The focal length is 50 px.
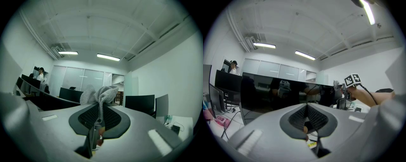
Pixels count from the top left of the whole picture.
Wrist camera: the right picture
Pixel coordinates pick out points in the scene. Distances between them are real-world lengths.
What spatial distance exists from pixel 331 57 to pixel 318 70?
1.376 metres

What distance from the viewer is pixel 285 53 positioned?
8.676 feet

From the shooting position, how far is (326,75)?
116.69 inches

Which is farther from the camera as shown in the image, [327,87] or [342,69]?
[342,69]

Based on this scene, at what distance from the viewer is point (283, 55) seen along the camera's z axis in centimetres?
258.9

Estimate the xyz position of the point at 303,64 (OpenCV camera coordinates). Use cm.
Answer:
(-14.9, -112.3, 315.7)

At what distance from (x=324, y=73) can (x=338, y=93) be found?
7.169 feet

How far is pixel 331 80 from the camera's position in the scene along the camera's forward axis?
2.707 meters

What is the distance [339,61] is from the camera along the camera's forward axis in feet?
7.670

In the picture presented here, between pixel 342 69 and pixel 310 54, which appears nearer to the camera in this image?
pixel 342 69

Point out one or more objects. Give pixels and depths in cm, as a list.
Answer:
- cloth (336, 85): 35.7 cm
- monitor (266, 95): 16.6 cm

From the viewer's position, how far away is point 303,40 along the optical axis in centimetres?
206.8

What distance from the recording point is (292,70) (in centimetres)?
278.9

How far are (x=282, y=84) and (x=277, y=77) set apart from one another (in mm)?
2586

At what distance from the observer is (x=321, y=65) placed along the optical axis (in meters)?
3.736

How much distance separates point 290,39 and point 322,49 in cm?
200.5

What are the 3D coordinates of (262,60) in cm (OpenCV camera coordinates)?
(-239.9, -109.5, 201.9)

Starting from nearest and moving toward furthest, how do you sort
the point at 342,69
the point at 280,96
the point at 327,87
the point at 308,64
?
the point at 280,96, the point at 327,87, the point at 342,69, the point at 308,64
